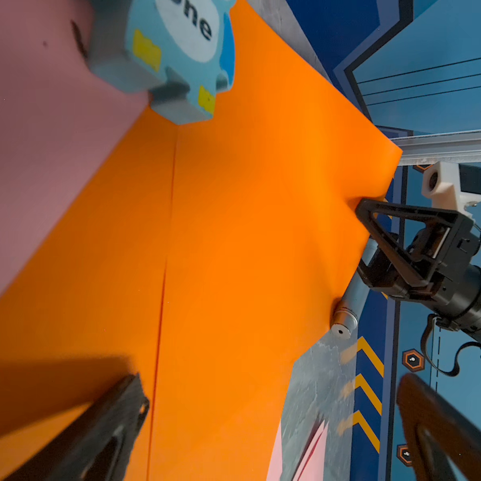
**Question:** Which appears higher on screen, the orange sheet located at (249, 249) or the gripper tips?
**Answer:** the orange sheet located at (249, 249)

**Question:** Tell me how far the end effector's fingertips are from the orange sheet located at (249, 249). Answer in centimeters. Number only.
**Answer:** 7.3

